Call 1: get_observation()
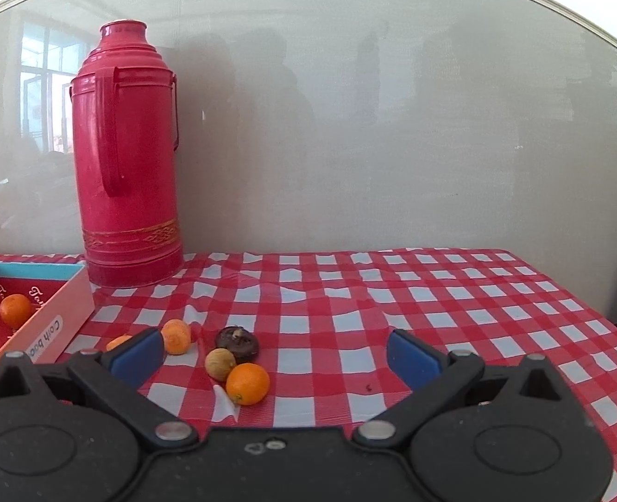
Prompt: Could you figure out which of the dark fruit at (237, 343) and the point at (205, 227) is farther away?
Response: The point at (205, 227), it's more distant.

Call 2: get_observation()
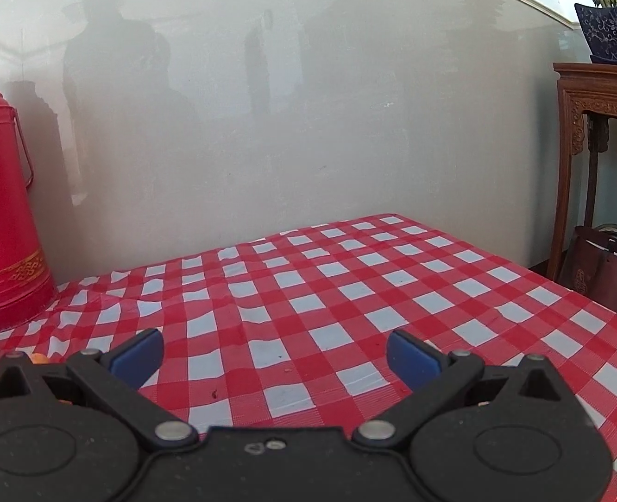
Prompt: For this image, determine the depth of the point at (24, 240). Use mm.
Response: Roughly 337 millimetres.

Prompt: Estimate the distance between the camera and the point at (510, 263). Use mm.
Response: About 381 millimetres.

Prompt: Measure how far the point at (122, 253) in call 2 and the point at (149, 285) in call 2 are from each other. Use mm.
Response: Close to 122 millimetres.

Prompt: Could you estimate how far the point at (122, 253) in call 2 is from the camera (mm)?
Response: The point at (122, 253) in call 2 sits about 491 millimetres away.

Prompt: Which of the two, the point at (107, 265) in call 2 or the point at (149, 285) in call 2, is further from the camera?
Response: The point at (107, 265) in call 2, it's more distant.

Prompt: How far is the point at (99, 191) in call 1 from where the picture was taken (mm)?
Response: Close to 366 millimetres.

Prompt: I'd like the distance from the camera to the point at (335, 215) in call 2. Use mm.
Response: About 607 millimetres from the camera.

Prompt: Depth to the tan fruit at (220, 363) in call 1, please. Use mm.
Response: Estimated at 258 millimetres.

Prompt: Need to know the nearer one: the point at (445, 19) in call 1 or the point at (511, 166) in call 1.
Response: The point at (445, 19) in call 1.

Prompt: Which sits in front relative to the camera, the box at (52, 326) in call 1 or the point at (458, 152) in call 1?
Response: Pretty sure it's the box at (52, 326) in call 1.

